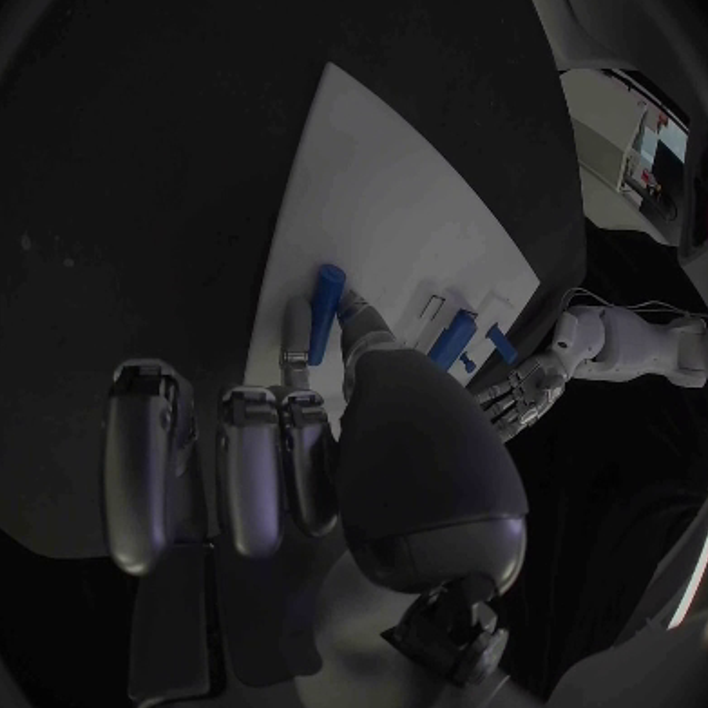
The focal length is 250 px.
Tell me how far into the scene the peg at column 325, row 308 sits, measured from the camera.
about 12.7 cm
Estimate depth: the board at column 381, row 181.
about 11.4 cm
Would you say the spot at column 411, row 315 is behind the spot at column 364, row 156, depth-wise, from the camera's view? (Y/N)
Y
camera-to-spot at column 520, row 321 minus camera-to-spot at column 350, row 104?
about 28.5 cm
Is the spot at column 292, row 248 or is the spot at column 428, row 330 the farther one from the camera?
the spot at column 428, row 330
Along the viewing direction, how far away is the spot at column 277, row 243?
about 10.7 cm
Can you measure the spot at column 411, row 315 to the board at column 381, row 181?
about 9.8 cm
how far is the spot at column 350, row 104 from the peg at column 325, row 308 in real life
about 8.1 cm
